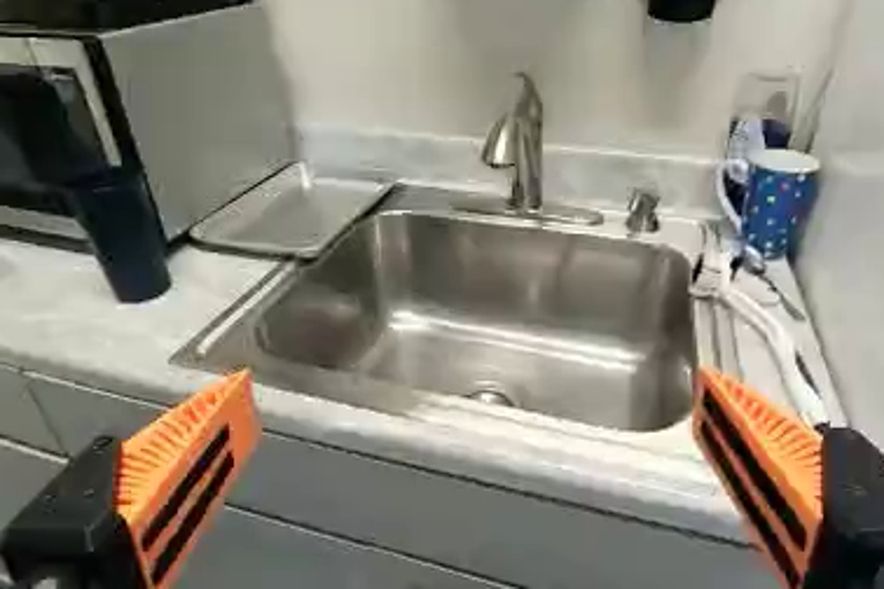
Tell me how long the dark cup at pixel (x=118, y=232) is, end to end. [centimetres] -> 17.3 centimetres
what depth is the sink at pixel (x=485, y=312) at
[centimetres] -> 95.8 centimetres
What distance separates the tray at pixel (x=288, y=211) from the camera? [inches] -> 36.9 inches
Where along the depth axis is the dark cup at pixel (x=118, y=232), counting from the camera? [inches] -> 27.9 inches
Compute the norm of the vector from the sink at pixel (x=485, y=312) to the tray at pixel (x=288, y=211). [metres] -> 0.372 metres
